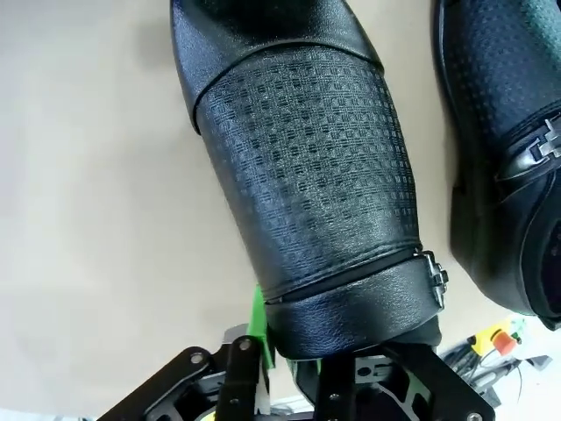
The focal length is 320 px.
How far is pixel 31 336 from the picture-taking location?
176 millimetres

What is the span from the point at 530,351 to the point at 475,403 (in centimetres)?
70.1

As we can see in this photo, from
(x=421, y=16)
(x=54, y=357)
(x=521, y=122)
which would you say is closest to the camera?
(x=521, y=122)

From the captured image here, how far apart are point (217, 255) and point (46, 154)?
0.368ft

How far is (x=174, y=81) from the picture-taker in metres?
0.133

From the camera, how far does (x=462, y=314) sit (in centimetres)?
26.3

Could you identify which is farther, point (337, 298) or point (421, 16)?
point (421, 16)

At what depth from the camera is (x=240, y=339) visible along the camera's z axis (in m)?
0.106

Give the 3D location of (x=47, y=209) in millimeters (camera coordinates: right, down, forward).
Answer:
(-130, -4, 143)

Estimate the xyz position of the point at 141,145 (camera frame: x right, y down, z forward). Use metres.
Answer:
(-0.069, -0.035, 0.142)

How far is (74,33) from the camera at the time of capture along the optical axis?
110 mm

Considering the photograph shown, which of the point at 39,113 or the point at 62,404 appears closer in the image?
the point at 39,113

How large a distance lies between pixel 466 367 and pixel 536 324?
0.588ft

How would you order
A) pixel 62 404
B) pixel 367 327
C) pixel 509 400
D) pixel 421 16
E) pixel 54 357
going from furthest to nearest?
pixel 509 400
pixel 62 404
pixel 54 357
pixel 421 16
pixel 367 327

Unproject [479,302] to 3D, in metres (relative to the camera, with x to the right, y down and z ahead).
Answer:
(0.193, 0.084, 0.263)

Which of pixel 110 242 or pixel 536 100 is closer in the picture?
pixel 536 100

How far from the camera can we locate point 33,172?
13.3 centimetres

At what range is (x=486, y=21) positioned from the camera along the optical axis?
0.113 meters

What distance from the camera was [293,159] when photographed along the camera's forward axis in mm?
99

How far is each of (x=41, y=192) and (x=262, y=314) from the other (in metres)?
0.135

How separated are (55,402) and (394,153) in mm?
347

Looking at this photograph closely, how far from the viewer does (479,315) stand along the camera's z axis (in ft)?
0.899

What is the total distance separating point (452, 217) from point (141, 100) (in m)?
0.207
